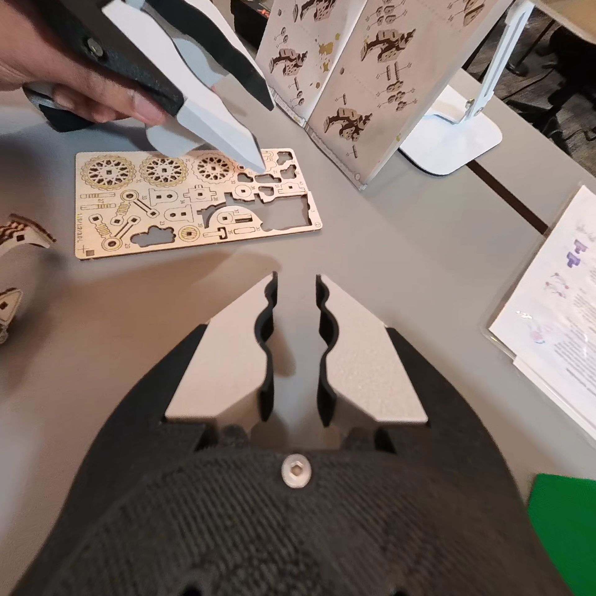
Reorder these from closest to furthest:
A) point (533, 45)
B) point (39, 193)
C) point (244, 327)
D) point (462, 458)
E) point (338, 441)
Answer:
point (462, 458)
point (244, 327)
point (338, 441)
point (39, 193)
point (533, 45)

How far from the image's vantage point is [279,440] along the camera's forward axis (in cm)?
13.9

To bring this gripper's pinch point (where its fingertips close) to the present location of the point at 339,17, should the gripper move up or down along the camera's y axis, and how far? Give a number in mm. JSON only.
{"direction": "up", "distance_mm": 205}

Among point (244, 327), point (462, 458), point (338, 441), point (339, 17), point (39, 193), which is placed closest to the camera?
point (462, 458)

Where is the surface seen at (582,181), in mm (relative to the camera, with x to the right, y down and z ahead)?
(358, -146, 315)

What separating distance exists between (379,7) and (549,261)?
26.1 cm

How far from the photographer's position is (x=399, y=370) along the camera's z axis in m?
0.076

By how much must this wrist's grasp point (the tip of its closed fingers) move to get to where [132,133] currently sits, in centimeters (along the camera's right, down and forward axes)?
(-13.3, -11.8, 4.9)

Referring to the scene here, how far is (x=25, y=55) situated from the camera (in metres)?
0.123

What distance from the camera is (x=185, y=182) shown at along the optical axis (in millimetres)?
192

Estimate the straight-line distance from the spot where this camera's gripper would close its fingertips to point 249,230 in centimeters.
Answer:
6.1

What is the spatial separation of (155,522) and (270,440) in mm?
103

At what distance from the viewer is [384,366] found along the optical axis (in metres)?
0.077

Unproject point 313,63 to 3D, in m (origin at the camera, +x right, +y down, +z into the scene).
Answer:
(0.013, -0.206, 0.219)

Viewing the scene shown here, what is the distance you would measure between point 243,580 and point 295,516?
0.011 m

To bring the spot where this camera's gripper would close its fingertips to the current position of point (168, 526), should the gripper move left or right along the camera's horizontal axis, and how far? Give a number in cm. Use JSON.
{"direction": "left", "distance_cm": 2.2}

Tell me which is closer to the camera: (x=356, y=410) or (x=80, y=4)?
(x=356, y=410)

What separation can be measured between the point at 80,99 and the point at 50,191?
62 millimetres

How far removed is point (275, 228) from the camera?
19.5cm

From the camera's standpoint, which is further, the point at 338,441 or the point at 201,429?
the point at 338,441

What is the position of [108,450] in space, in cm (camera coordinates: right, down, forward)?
(-4.3, 3.4, 5.6)

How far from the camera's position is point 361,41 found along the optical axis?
19.1cm

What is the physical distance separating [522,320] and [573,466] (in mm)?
102

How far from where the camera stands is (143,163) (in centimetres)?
19.1

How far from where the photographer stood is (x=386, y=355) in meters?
0.081

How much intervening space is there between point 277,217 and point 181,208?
7.1 centimetres

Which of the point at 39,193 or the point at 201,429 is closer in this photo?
the point at 201,429
